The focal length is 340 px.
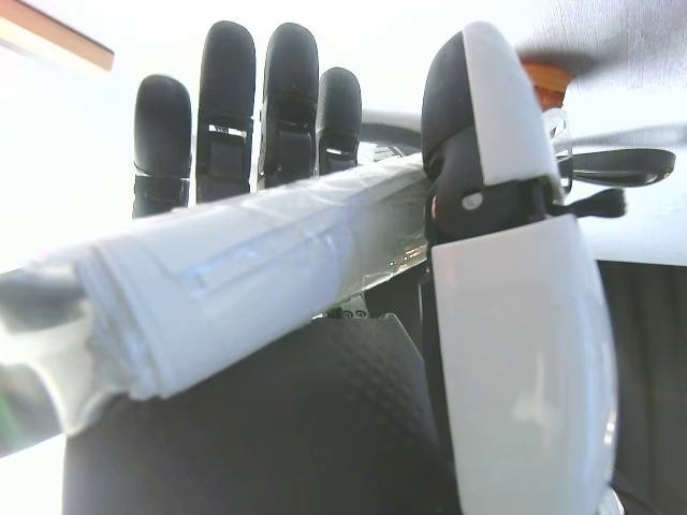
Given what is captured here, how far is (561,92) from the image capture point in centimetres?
17.5

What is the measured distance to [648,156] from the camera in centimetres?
19.9

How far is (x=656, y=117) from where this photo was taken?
0.188m

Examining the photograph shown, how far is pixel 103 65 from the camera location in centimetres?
21.8

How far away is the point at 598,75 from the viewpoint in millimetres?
168

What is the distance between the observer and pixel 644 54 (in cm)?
14.8

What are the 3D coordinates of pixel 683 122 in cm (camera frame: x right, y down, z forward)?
(19.9, -9.0, 18.7)

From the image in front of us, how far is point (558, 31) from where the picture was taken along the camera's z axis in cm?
14.8

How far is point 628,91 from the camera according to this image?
174 mm

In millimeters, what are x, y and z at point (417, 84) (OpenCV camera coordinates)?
(44, -119, 209)

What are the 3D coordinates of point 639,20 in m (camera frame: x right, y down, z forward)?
(0.124, -0.108, 0.133)

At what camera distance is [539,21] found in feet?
0.479
